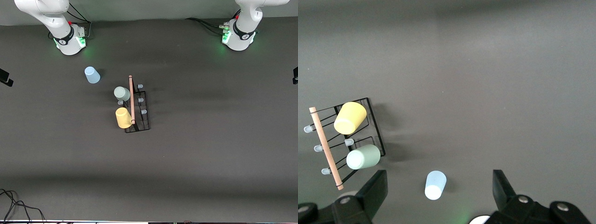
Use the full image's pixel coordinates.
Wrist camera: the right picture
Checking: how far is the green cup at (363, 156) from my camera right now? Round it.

Around 53 centimeters

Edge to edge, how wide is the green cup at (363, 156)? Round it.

Around 6 centimeters

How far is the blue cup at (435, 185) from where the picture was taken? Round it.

Around 61 centimeters

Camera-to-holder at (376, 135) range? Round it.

Around 68 centimeters

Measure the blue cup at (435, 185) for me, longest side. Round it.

Around 11 centimeters

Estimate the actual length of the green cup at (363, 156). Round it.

Around 10 centimeters

